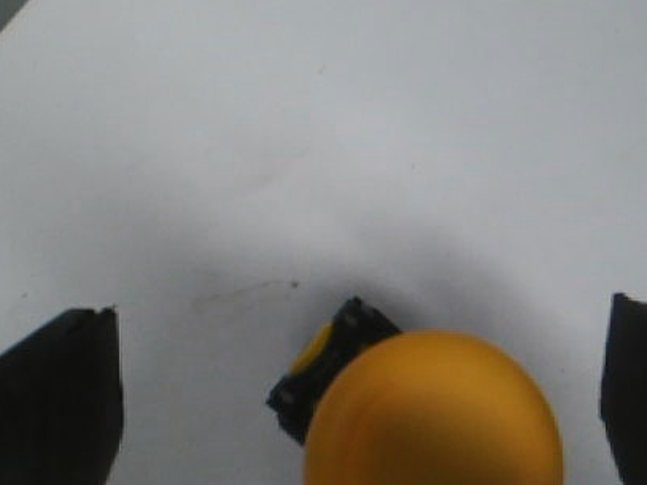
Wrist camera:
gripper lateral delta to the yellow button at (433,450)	1 centimeter right
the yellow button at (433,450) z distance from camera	11 centimeters
